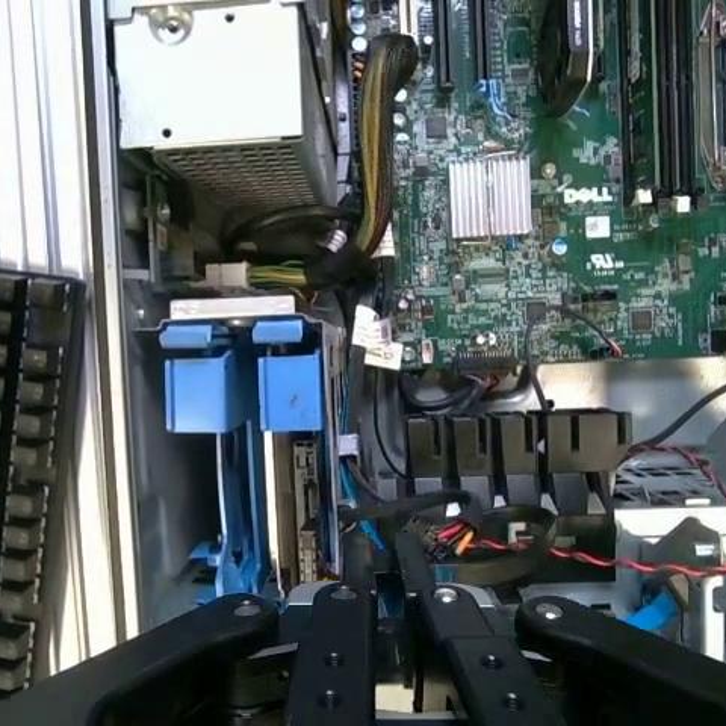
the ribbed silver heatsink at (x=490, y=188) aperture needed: 4 centimeters
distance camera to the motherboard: 33 centimeters
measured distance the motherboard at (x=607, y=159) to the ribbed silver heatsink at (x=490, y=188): 7 centimeters
